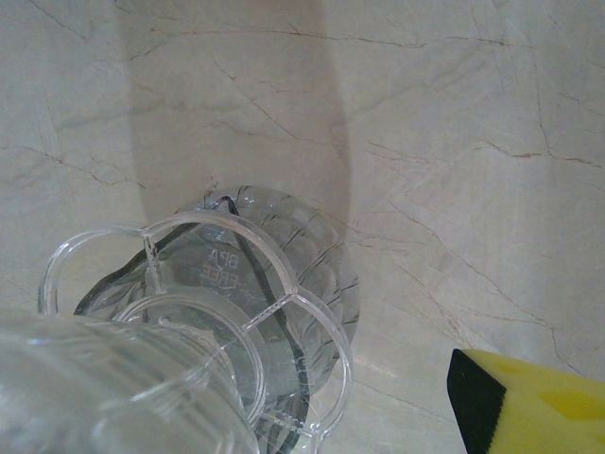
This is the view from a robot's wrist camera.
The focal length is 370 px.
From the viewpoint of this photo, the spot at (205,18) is 18.7cm away.
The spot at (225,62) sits 18.9cm from the camera.
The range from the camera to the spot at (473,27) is 17.3cm.
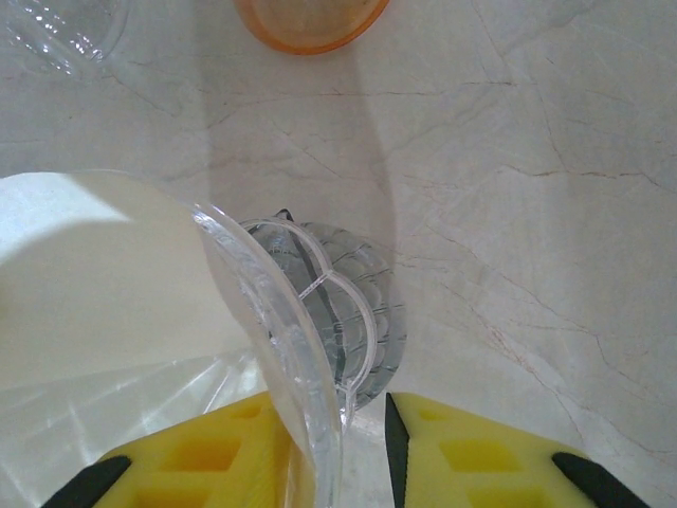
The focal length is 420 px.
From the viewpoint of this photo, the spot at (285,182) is 25.9cm away.
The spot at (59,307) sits 10.3cm from the camera.
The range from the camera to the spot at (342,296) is 14.7cm.
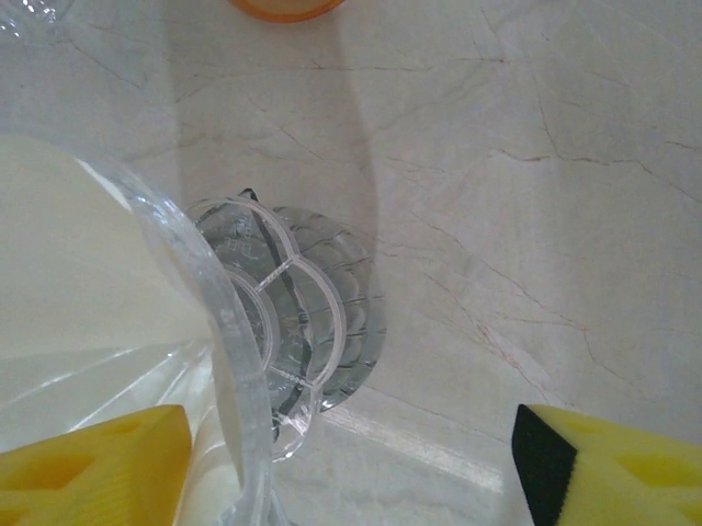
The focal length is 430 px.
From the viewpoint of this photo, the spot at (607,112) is 21.1cm away.
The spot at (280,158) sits 24.5cm from the camera.
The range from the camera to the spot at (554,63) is 21.5cm.
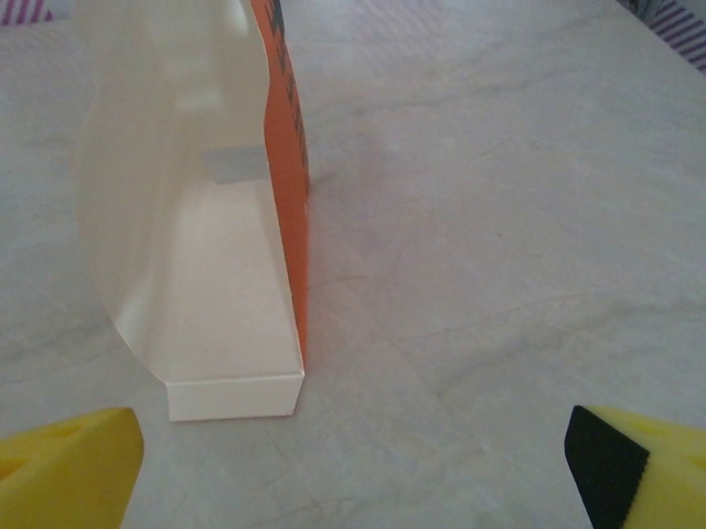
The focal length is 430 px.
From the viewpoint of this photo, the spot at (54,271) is 20.2cm away.
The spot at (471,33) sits 31.8cm from the camera.
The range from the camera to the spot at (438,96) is 27.1cm.
